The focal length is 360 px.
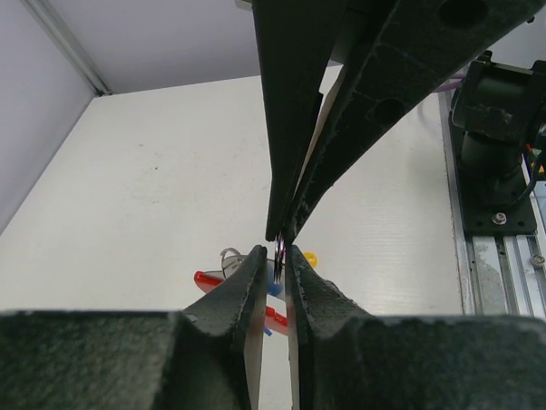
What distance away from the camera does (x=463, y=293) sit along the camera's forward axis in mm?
356

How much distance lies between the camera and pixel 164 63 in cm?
76.2

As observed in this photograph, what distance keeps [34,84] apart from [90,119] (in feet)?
0.371

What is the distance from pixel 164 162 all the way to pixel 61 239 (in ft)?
0.660

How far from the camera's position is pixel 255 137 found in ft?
1.890

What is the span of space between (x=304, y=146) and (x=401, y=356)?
8.5 centimetres

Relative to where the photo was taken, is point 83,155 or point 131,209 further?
point 83,155

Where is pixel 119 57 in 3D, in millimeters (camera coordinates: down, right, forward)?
(-319, -333, 771)

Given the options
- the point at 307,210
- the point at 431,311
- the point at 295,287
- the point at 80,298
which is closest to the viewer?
the point at 295,287

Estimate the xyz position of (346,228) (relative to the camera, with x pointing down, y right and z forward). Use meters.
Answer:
(0.028, 0.090, 0.435)

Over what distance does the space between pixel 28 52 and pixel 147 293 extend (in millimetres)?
565

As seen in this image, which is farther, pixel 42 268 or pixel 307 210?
pixel 42 268

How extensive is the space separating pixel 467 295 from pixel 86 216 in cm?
55.0

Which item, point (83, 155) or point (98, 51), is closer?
point (83, 155)

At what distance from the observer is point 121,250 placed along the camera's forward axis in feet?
1.678

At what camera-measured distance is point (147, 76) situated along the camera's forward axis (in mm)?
800

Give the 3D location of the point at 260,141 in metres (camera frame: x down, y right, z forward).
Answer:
(-0.102, -0.019, 0.568)

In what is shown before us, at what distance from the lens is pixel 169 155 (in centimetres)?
60.8

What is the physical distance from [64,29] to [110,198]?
416mm

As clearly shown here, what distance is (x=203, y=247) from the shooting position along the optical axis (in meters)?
0.476

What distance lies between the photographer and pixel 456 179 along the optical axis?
1.416 feet

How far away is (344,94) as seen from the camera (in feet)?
0.303

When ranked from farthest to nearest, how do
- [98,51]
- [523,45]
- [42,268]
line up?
1. [98,51]
2. [42,268]
3. [523,45]
